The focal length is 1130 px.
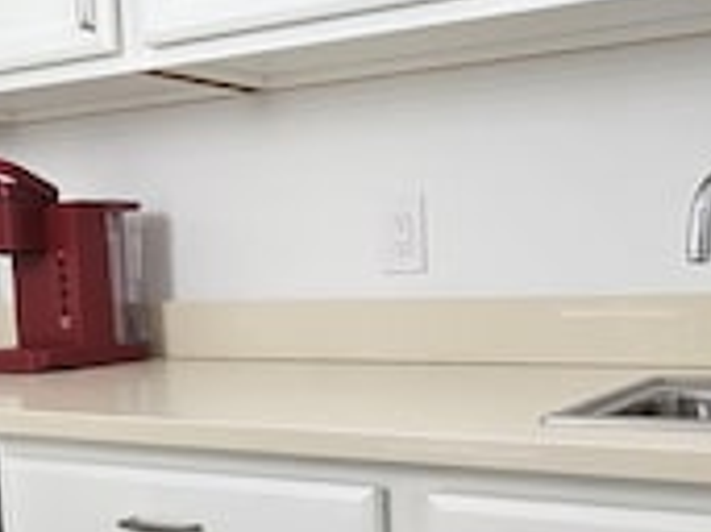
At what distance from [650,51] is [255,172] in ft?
2.18

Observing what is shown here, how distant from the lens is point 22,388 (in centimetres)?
154

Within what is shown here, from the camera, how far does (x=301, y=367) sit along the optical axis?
1685 millimetres

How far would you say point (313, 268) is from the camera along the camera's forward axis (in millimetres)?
1795

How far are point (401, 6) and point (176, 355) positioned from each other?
81 centimetres

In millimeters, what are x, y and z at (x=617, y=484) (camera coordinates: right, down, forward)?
(225, 187, 933)

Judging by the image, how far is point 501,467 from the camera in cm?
97

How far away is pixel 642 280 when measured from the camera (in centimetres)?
150

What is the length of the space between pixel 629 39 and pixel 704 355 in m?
0.42

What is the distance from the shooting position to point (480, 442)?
979 mm

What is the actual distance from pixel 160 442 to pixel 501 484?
39 cm

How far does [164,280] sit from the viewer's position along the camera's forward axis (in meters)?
1.95

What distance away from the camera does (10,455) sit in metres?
1.32

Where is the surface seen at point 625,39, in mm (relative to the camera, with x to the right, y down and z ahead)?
(359, -292, 1490)

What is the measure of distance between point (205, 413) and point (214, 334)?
26.2 inches

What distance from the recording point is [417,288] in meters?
1.69

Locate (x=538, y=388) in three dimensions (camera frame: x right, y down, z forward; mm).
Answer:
(226, 152, 1348)
